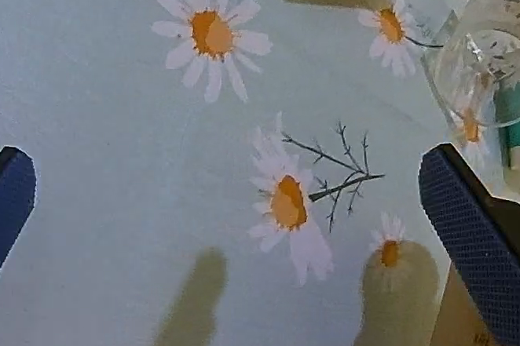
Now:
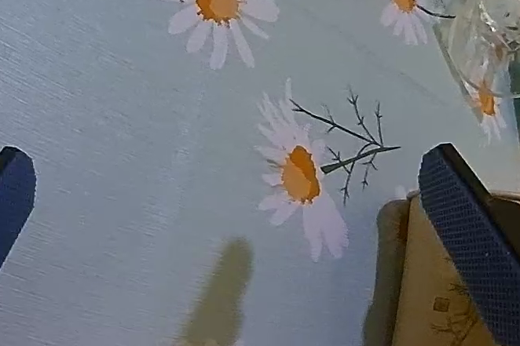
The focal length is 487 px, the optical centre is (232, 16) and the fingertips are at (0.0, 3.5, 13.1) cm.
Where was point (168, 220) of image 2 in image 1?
[158, 246]
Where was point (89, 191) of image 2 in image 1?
[86, 216]
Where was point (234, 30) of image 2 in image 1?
[228, 65]
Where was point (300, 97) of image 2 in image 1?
[290, 129]
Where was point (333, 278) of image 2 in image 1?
[318, 301]
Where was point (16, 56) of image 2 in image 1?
[16, 89]
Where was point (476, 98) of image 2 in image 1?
[461, 126]
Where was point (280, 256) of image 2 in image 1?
[267, 280]
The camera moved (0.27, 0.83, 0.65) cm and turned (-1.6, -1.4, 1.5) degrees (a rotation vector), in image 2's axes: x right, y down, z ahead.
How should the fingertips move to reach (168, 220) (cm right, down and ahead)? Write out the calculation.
Match in image 1: (158, 246)
Lens distortion: too large to triangulate
Estimated depth ~ 14.4 cm
Right of the camera ~ -2.0 cm
Down from the camera ~ 6.5 cm
From the fingertips = (right, down, depth) - fingertips = (-2.0, 6.5, 14.4) - (0.0, 3.5, 13.1) = (-2.0, 3.0, 1.3) cm
Would closing now pinch that exact spot? no
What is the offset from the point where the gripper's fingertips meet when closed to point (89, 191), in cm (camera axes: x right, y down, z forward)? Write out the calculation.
Match in image 1: (86, 216)
Lens distortion: too large to triangulate
Estimated depth ~ 13.3 cm
Right of the camera ~ -4.2 cm
Down from the camera ~ 5.2 cm
From the fingertips = (right, down, depth) - fingertips = (-4.2, 5.2, 13.3) - (0.0, 3.5, 13.1) = (-4.2, 1.7, 0.2) cm
Would closing now pinch that exact spot? maybe
